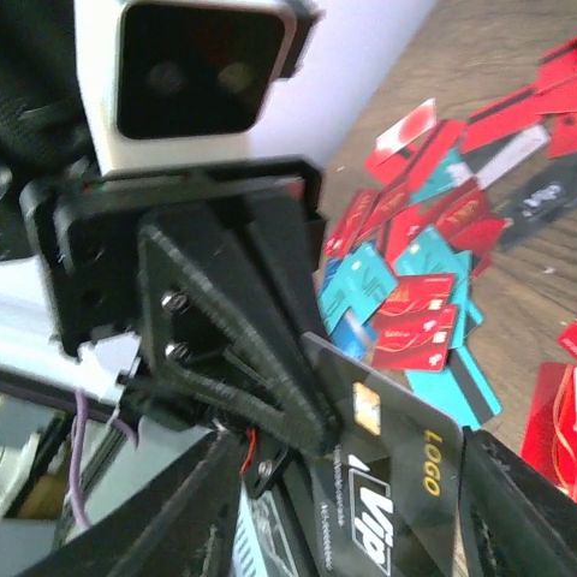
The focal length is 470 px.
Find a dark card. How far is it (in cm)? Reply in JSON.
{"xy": [571, 179], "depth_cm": 34.0}
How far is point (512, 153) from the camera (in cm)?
39.9
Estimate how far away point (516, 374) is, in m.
0.303
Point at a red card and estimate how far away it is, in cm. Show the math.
Position in the image: (412, 345)
Edges: (413, 369), (415, 312)
Size in pixels = √((415 - 413)² + (369 - 312)²) = 57 px
Real size ≈ 4.9 cm
Distance from the camera = focal length · real size / size in pixels = 470 · 4.9 / 57 = 40.4 cm
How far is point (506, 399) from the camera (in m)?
0.300
